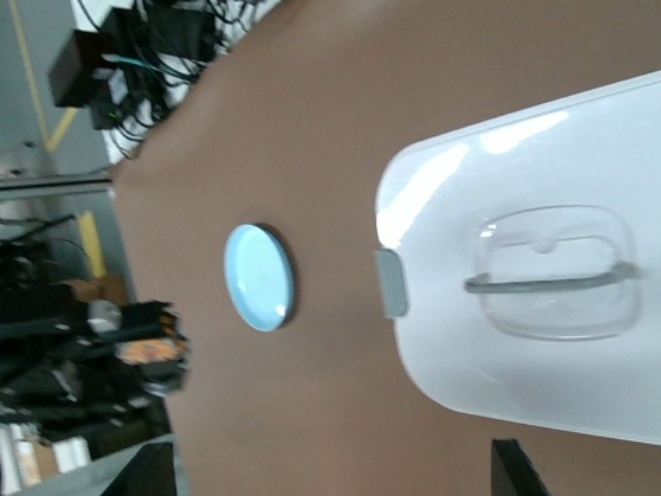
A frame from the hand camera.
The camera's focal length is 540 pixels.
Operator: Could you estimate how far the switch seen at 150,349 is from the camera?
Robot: 14.6 inches
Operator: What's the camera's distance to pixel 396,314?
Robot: 19.7 inches
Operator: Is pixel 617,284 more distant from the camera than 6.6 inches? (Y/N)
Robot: Y
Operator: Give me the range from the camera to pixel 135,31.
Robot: 43.0 inches
